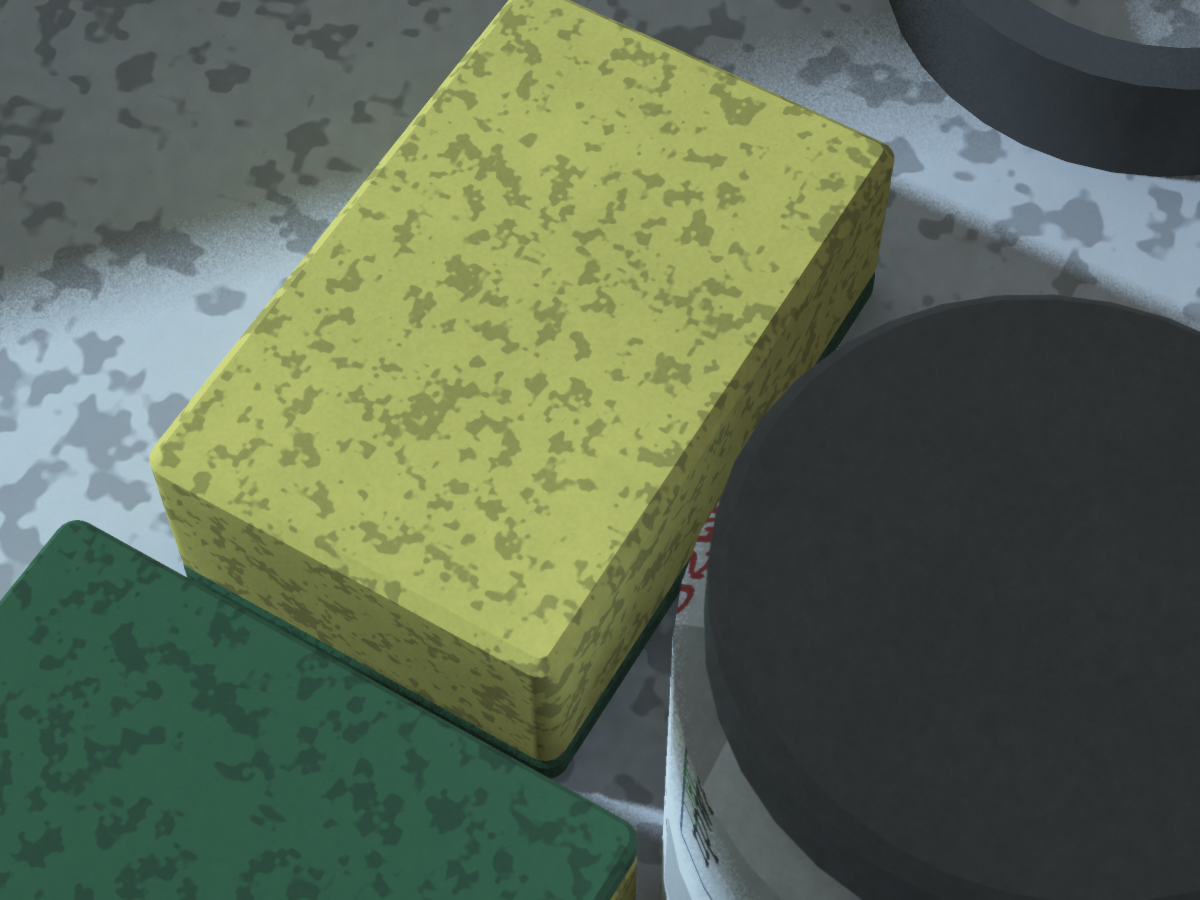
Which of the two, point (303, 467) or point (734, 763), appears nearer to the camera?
point (734, 763)

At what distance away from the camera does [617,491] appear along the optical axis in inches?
13.59

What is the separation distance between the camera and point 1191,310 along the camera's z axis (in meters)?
0.408

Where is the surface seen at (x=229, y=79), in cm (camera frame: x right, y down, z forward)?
(-6.7, -6.7, 43.4)

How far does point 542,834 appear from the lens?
1.055 ft

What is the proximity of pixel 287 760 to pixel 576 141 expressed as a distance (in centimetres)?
11.0

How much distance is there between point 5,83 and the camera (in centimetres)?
43.3

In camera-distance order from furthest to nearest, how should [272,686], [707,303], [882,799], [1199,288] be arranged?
[1199,288] > [707,303] > [272,686] > [882,799]

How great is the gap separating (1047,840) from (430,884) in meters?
0.104

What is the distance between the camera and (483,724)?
35.8 centimetres

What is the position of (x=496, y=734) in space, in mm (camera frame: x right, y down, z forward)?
(-15, 42, 359)

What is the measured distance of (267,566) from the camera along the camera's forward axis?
0.355 meters

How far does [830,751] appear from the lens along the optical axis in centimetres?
24.5

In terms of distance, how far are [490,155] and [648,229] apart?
28mm

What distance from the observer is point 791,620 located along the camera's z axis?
9.96 inches

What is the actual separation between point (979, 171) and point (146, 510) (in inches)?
6.11

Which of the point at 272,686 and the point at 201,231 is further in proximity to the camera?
the point at 201,231
